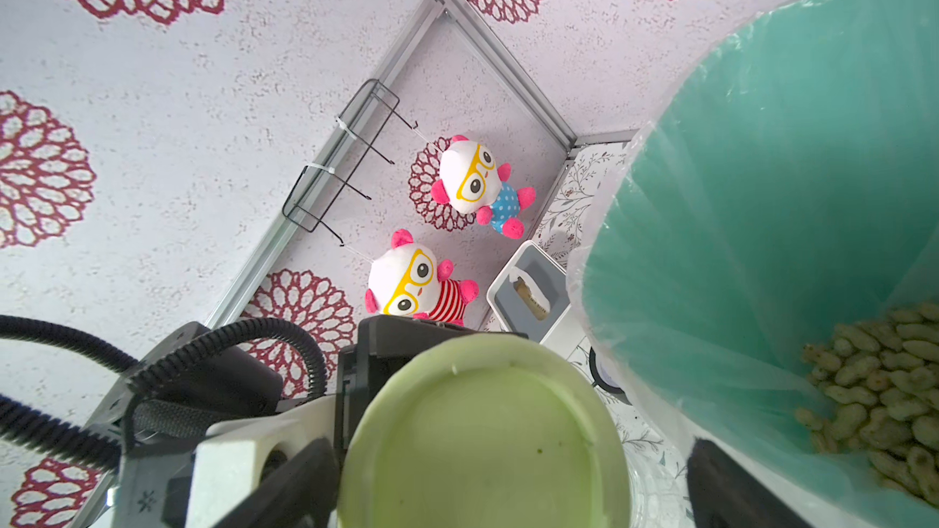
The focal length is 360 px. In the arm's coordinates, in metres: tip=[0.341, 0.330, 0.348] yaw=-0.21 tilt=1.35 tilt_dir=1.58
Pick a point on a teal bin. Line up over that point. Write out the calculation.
Teal bin: at (824, 192)
Where the gripper would land: (518, 463)
Gap right in the picture ~ 0.124 m
Gap up in the picture ~ 0.176 m
Picture right, in the arm's axes = (cos(yaw), sin(yaw)) = (cos(-0.21), sin(-0.21)) = (0.978, -0.208)
Picture up, in the arm's axes = (-sin(yaw), cos(yaw)) = (0.208, 0.978)
Move = gap right * picture right + gap up * picture up = 0.124 * (0.978, -0.208) + 0.176 * (0.208, 0.978) = (0.158, 0.146) m
Target = tip + move = (0.341, 0.330) + (0.158, 0.146) = (0.499, 0.476) m
Length of the move = sqrt(0.158**2 + 0.146**2) = 0.215 m
Lined up already (within 0.02 m)? 0.215 >= 0.02, so no
